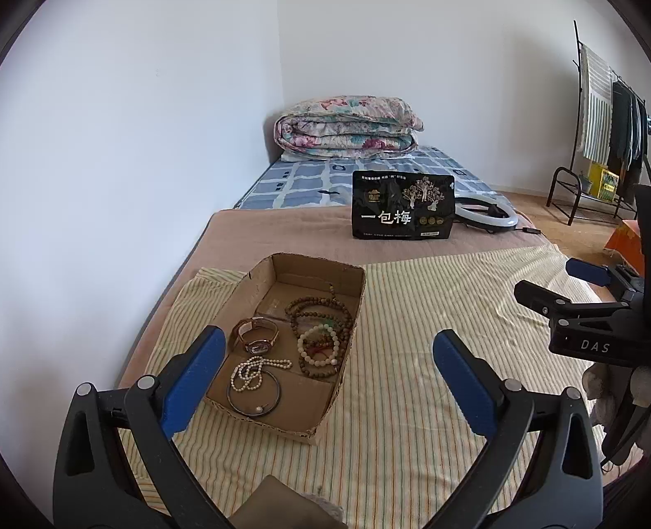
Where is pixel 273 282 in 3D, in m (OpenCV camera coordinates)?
(-0.092, 0.032, 0.440)

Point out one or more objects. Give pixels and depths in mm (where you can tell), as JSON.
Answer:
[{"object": "brown-strap watch", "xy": [257, 336]}, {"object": "open cardboard box", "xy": [317, 404], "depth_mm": 270}, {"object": "pale bead bracelet", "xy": [316, 346]}, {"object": "clothes rack", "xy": [606, 121]}, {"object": "folded floral quilt", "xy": [346, 128], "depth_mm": 1106}, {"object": "black snack bag", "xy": [402, 210], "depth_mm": 529}]

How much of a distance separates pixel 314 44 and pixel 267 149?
2.756 ft

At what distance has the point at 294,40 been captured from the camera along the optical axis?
44.70 inches

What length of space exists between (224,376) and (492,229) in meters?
0.669

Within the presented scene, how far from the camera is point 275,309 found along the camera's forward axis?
0.393 meters

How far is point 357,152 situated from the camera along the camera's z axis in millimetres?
1175

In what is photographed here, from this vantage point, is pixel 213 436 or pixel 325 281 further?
pixel 325 281

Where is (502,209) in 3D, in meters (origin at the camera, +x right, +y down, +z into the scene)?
(0.552, -0.167, 0.638)

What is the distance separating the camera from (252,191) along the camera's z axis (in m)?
0.915

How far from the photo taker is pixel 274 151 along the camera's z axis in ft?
4.206

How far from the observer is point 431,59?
45.64 inches

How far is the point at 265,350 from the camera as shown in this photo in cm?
32.8

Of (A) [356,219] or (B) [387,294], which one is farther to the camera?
(A) [356,219]

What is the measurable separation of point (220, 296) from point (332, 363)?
236mm

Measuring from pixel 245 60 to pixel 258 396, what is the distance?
111.3 cm

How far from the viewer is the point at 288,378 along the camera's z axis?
30.1 centimetres

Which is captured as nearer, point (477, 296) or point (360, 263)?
point (477, 296)
